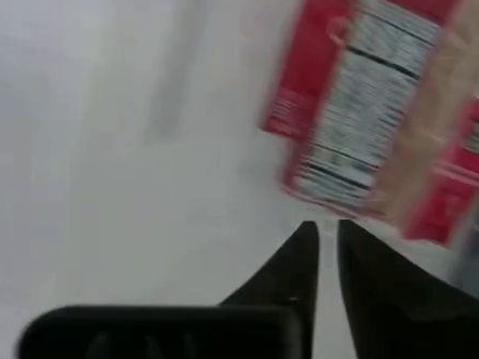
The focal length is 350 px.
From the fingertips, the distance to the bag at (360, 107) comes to 10 centimetres.
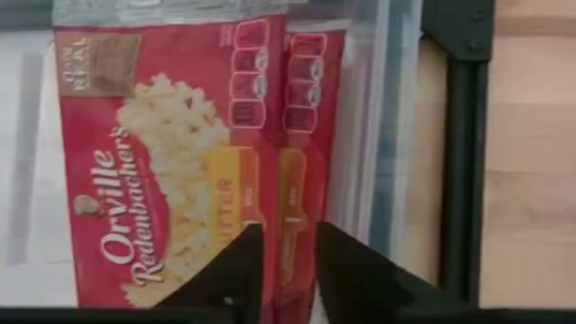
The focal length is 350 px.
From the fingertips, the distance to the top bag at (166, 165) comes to 7 centimetres.
